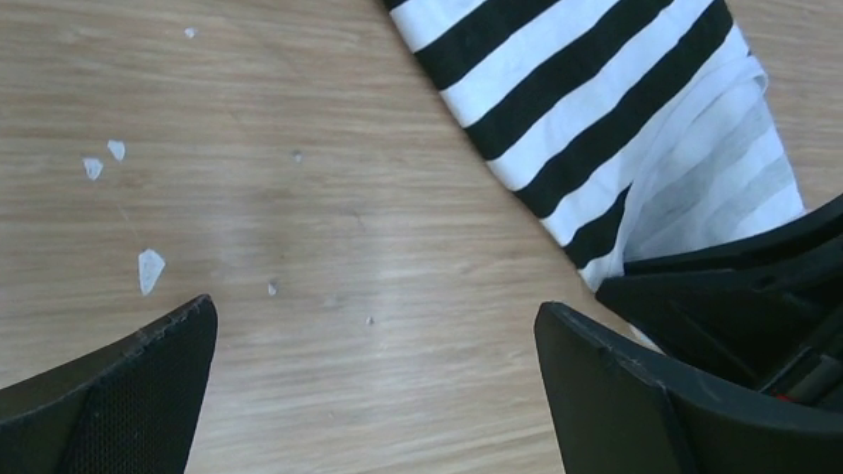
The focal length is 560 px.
Is the striped cloth near <572, 30> closer to the left or right edge of the photo? -> right
Rotate the picture 90 degrees anticlockwise: which edge, top or bottom, is the striped cloth near <572, 30> now closer to? -> top
